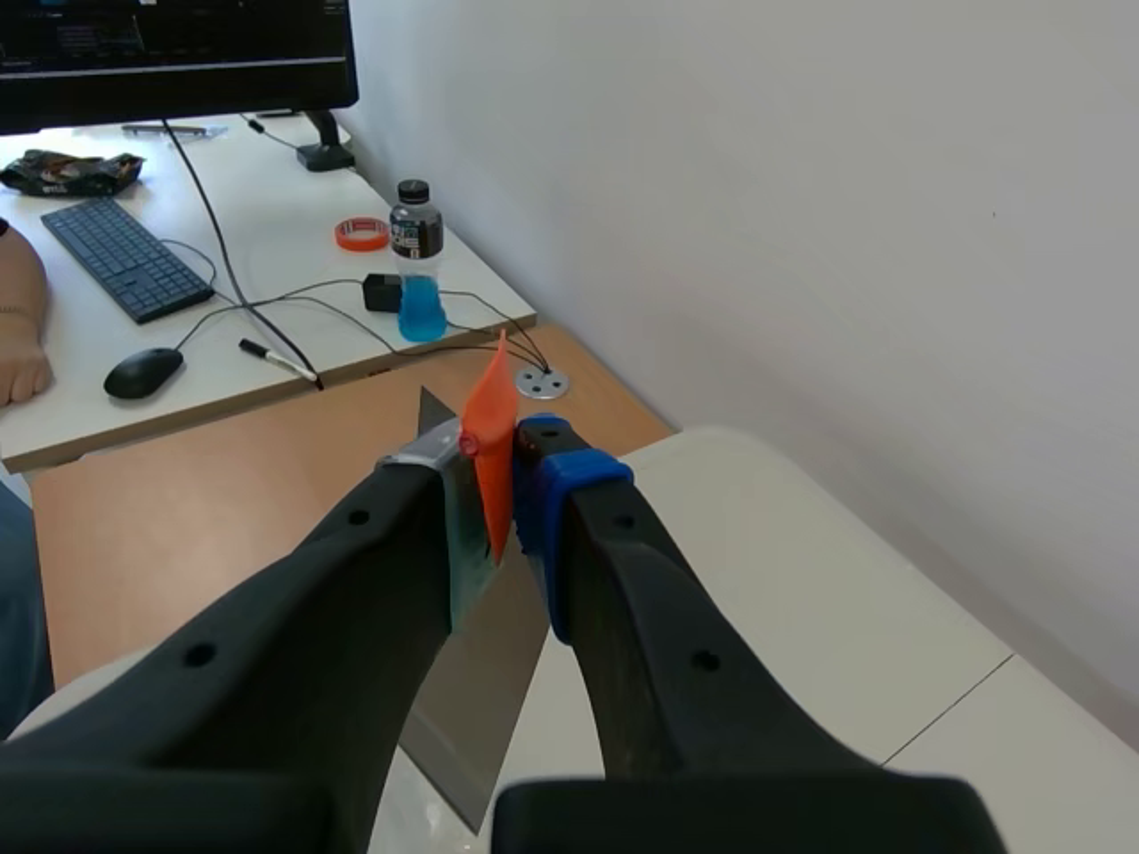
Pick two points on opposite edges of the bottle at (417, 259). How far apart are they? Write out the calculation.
True span ≈ 23.1 cm
Edges: (415, 180), (420, 342)
Apparent span = √((420 − 415)² + (342 − 180)²) = 162 px
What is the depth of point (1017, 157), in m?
0.486
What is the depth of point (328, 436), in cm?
86.0
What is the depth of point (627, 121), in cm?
81.1
